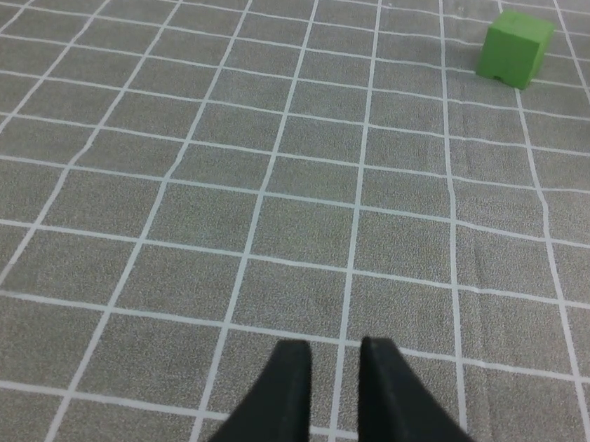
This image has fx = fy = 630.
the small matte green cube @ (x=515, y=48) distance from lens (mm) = 404
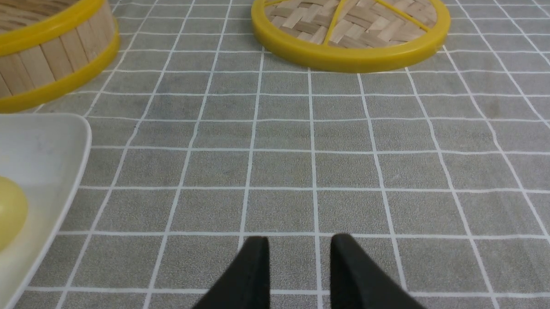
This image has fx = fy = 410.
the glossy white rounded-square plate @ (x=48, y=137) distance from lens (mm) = 326
